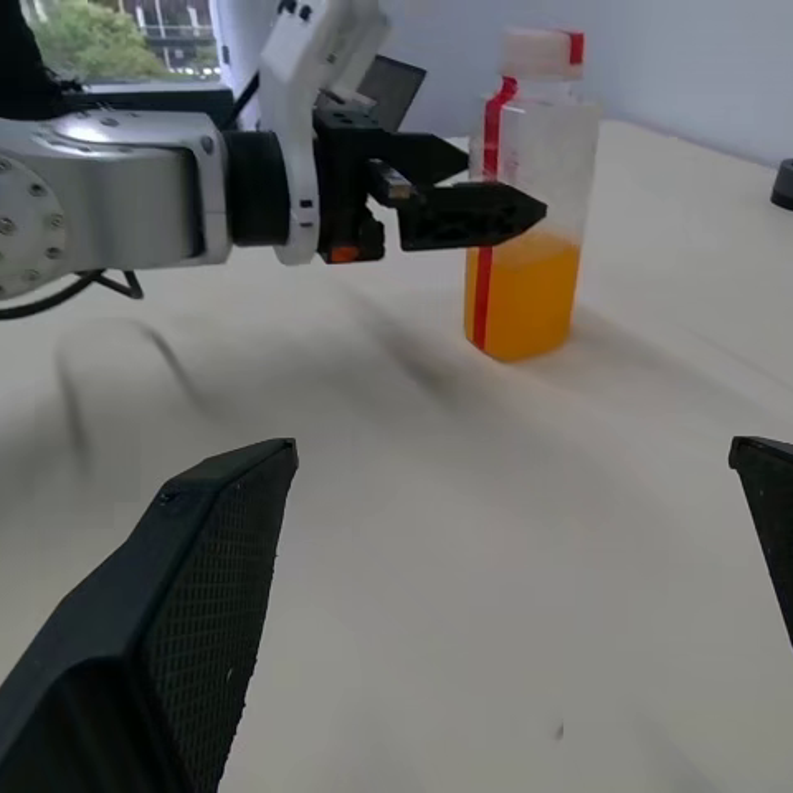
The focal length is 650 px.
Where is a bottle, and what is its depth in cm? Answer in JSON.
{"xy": [532, 144], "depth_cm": 31.0}
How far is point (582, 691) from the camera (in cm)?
19.8
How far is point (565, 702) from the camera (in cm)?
19.4
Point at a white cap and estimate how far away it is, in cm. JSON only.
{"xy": [532, 53], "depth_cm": 29.6}
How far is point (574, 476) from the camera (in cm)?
28.3
